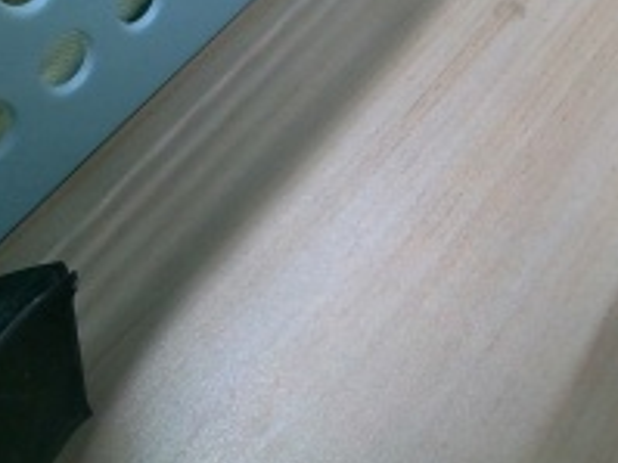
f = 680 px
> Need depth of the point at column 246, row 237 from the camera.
10.9 centimetres.
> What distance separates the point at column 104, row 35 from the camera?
10.1 centimetres.
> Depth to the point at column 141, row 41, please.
10.9 centimetres.
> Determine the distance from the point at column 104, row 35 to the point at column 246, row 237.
3.7 centimetres.
